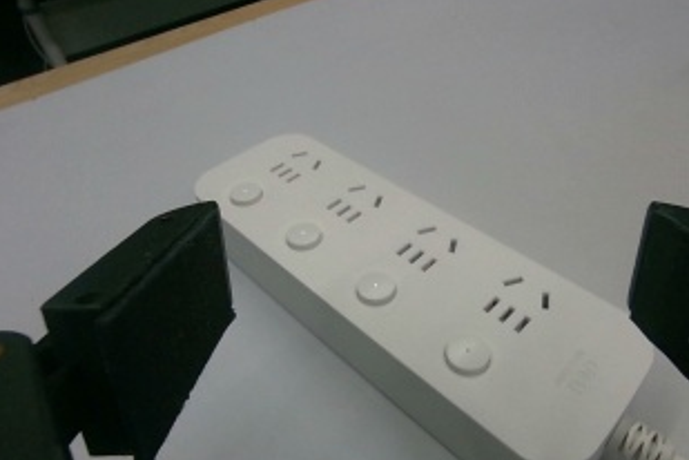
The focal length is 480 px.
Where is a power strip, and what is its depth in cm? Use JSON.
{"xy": [500, 353], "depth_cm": 15.5}
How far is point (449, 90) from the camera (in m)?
0.355
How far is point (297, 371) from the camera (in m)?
0.188
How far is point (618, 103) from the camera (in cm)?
33.3
